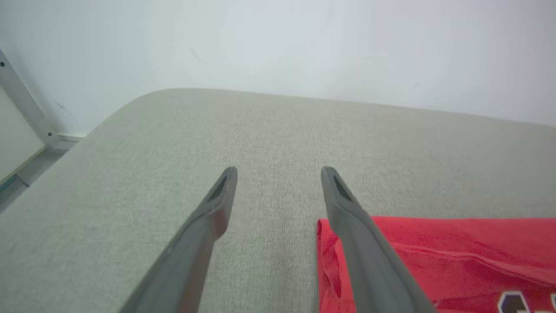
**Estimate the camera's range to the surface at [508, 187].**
approx. 23.4 cm

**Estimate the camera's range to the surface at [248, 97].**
approx. 38.1 cm

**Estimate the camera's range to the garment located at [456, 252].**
approx. 15.8 cm

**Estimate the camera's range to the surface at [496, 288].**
approx. 15.1 cm

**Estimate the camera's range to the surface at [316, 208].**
approx. 19.8 cm

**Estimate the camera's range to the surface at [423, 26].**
approx. 46.0 cm

